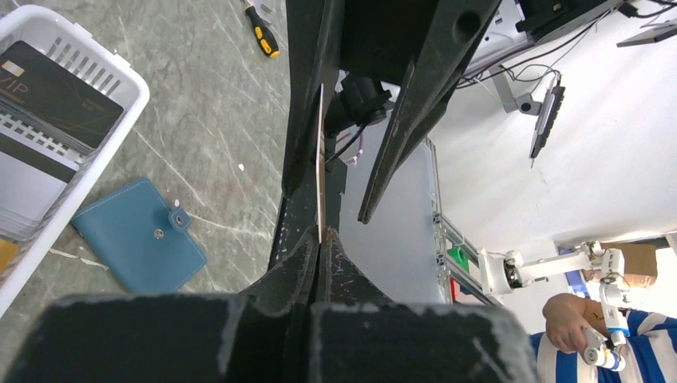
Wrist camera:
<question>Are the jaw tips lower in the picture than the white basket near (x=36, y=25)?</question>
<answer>Yes.</answer>
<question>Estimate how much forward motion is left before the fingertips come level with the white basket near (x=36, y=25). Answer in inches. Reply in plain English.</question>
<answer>The fingertips would draw even with the white basket after a forward move of 7.8 inches.</answer>
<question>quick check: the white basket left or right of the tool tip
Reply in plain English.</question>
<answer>Measured against the claw, the white basket lies left.</answer>
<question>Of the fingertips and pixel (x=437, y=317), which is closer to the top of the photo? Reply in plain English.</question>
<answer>The fingertips are nearer the top of the photo than pixel (x=437, y=317).</answer>
